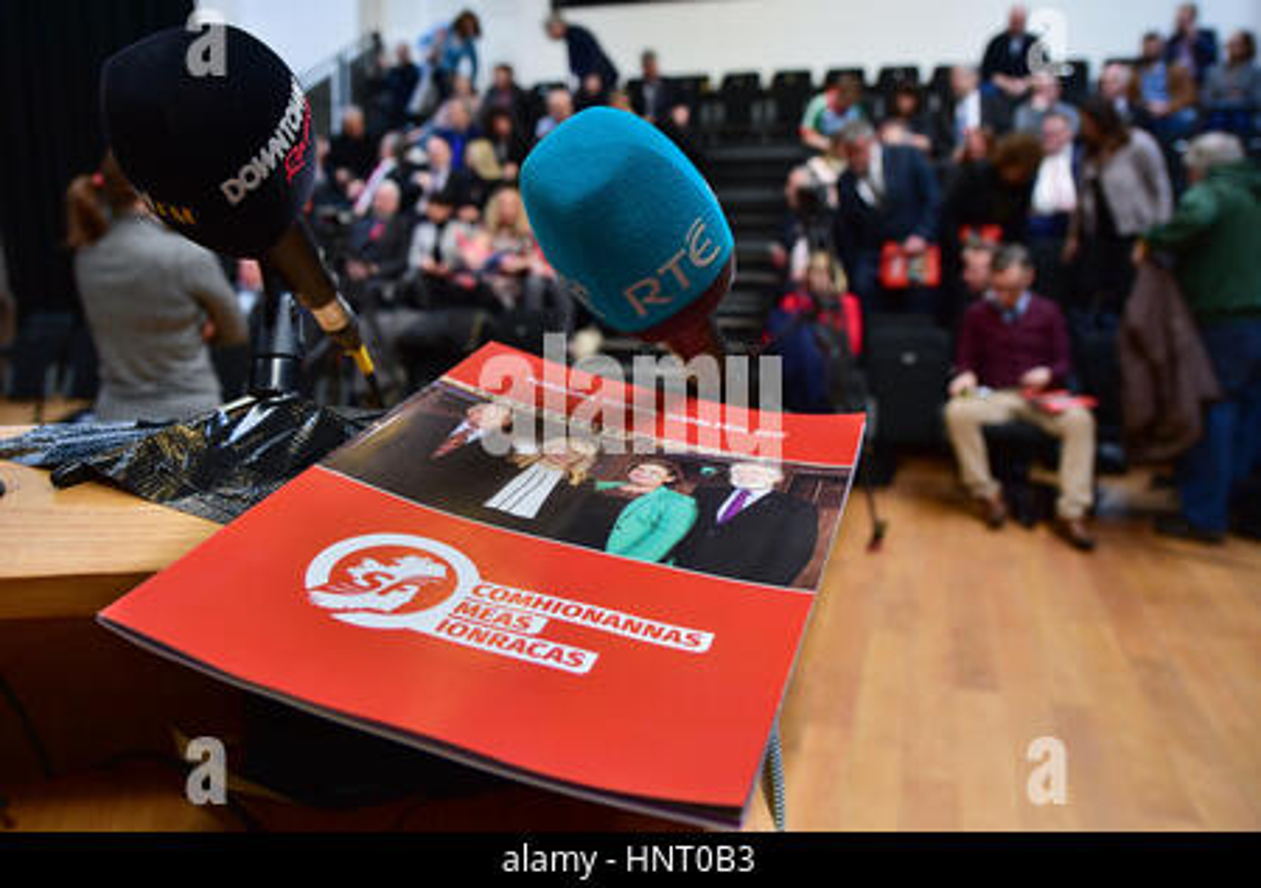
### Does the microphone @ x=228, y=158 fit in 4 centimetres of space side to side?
nope

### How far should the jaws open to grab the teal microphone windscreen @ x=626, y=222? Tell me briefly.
Probably around 6.3 centimetres.

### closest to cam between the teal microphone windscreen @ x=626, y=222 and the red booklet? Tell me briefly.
That's the red booklet.

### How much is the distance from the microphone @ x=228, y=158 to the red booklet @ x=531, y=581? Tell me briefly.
Around 18.8 centimetres, point to point.

